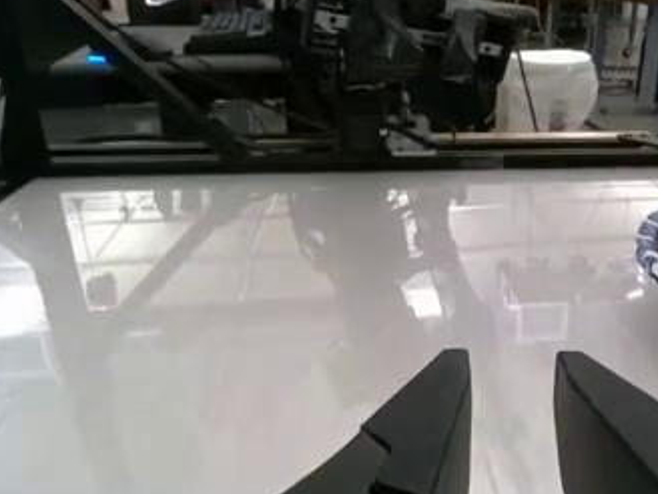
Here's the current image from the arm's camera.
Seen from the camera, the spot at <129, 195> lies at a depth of 750 mm.
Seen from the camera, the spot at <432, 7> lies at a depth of 566 mm.
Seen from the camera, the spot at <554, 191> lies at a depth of 698 mm.
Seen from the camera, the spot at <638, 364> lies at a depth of 403 mm.
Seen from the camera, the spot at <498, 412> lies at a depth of 375 mm.
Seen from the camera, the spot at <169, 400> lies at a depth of 419 mm.
